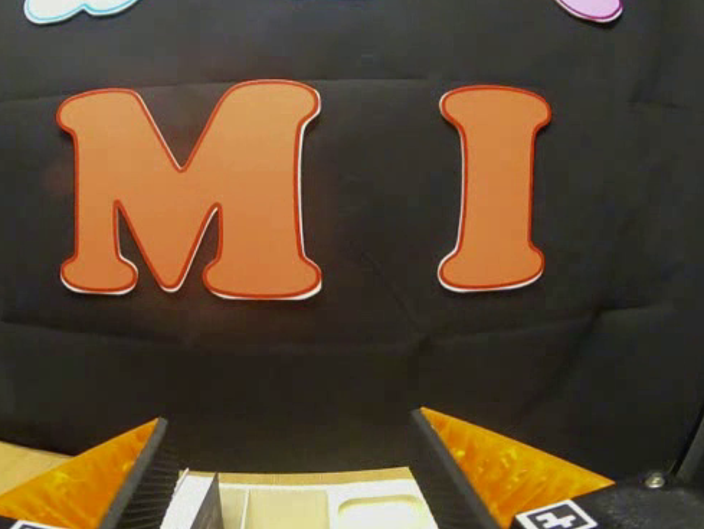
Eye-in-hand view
Given 47 inches, is the spot at <241, 69> nearer the camera than that? -> yes
Quick one: depth of the spot at <491, 268>? Give it in inches. A rough figure will do. Digits only. -> 23
how far away is the spot at <619, 255> from the camera in this shot
Give it in inches. A rough figure will do. Digits only. -> 24
Give me the depth of the spot at <208, 182>. Give it in inches. A rough figure will do. Digits only. -> 20
Work out how far the spot at <517, 368> is from the camera's viewpoint. Give it in inches. A rough figure will do. Digits only. -> 25
